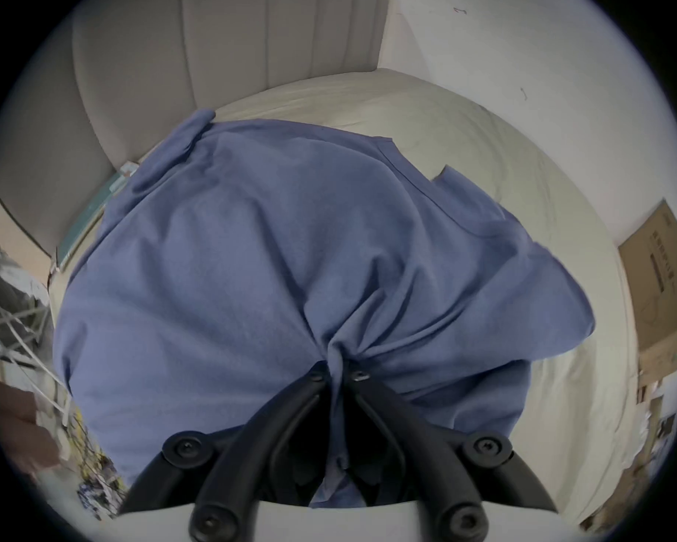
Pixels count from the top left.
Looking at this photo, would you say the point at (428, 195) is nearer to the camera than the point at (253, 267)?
no
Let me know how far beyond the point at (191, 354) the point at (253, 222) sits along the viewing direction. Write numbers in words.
four centimetres
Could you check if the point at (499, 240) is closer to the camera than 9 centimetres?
no
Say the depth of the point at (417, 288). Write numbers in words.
thirteen centimetres
